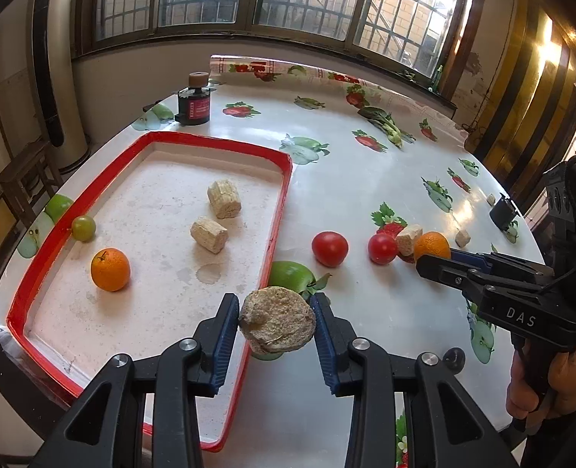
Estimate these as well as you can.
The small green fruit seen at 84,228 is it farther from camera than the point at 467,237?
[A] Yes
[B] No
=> B
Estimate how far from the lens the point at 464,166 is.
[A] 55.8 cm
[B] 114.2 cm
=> A
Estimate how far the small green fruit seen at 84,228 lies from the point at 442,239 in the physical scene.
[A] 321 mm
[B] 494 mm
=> A
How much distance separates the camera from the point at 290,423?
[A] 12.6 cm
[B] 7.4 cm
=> A
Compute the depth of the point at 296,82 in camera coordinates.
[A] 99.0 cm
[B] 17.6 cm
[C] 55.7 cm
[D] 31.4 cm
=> C
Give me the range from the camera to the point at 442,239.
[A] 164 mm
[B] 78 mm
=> A
